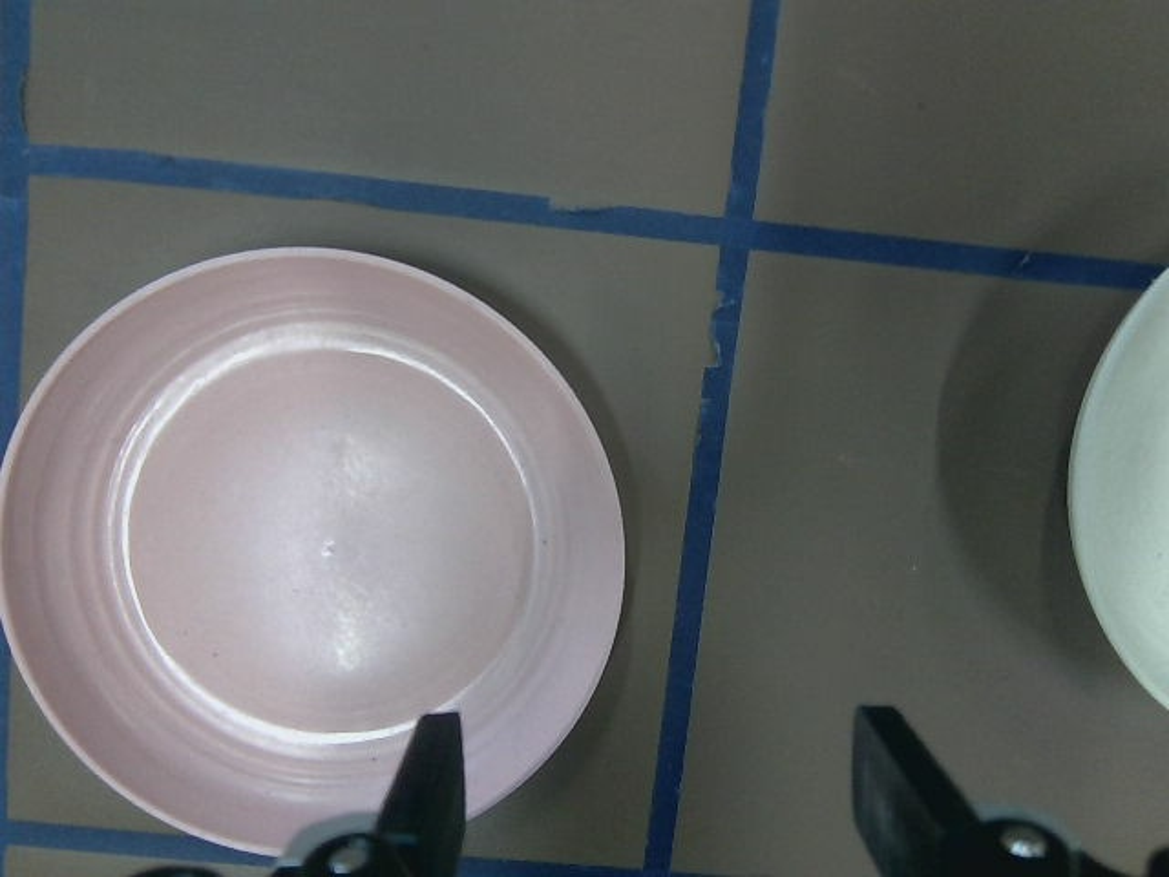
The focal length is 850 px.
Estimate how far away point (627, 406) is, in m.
0.297
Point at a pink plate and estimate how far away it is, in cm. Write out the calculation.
Pixel: (311, 512)
Opposite edges: (252, 253), (358, 810)
Span in the image = sqrt((358 - 252)^2 + (810 - 253)^2) = 567 px
Physical span: about 19.3 cm
Depth = focal length * physical span / span in the image = 850 * 19.3 / 567 = 28.9 cm
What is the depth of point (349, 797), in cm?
29.8
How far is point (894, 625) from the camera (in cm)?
30.9
